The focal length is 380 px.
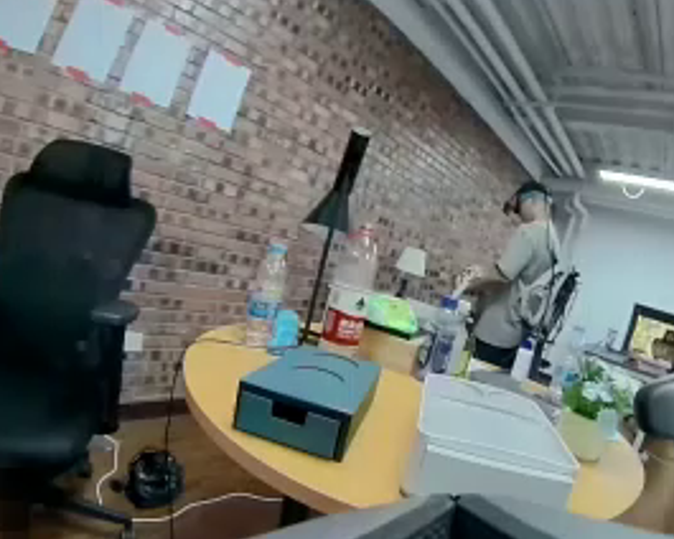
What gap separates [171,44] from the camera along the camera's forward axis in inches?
56.96

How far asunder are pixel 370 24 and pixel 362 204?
3.415ft

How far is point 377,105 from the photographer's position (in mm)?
2167

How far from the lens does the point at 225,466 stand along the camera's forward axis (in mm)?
1575

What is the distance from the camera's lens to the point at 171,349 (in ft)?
5.821

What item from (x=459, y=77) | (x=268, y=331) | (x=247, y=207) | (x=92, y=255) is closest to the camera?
(x=268, y=331)

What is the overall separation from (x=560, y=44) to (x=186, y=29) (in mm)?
2303

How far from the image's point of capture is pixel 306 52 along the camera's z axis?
1.818m

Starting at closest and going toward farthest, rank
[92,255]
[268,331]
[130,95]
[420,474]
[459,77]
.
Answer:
[420,474] < [268,331] < [92,255] < [130,95] < [459,77]

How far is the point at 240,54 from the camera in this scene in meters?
1.631

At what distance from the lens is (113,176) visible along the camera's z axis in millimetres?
1165

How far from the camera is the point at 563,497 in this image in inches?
12.65

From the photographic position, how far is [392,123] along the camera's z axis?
2.264 metres

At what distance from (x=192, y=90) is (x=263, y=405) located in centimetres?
150.8

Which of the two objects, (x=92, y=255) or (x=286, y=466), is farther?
(x=92, y=255)

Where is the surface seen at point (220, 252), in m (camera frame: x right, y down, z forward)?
(-0.547, -0.079, 1.833)

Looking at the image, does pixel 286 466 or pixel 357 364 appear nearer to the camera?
pixel 286 466

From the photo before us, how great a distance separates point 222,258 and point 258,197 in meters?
0.333

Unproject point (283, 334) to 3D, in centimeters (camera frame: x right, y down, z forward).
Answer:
(-11.8, 14.0, 84.3)

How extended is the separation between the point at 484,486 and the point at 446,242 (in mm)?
2688

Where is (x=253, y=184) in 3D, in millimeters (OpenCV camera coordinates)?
(-402, -401, 1850)

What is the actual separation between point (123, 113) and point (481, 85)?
2352 mm

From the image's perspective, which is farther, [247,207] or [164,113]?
[247,207]
